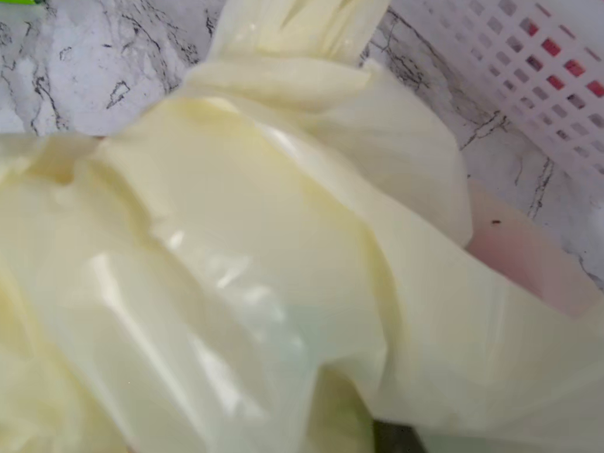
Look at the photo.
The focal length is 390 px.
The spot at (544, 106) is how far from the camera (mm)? Somewhere near 173 mm.
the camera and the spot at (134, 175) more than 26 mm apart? yes
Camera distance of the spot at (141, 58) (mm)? It's roughly 218 mm from the lens.
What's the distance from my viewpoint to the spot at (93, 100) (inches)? Maybe 8.4 in.
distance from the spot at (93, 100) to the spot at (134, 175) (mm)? That's roughly 182 mm.
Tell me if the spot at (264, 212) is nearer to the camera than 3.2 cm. no
